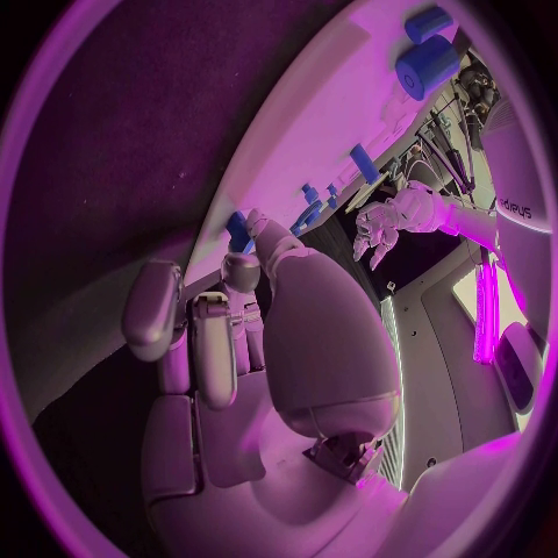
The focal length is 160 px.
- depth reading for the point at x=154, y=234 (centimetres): 8.0
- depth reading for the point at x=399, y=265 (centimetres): 245.3
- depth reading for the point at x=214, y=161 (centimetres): 7.6
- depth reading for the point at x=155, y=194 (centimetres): 6.2
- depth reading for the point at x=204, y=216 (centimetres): 10.9
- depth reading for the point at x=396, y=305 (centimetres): 231.1
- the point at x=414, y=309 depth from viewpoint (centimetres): 188.6
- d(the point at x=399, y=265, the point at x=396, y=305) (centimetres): 62.9
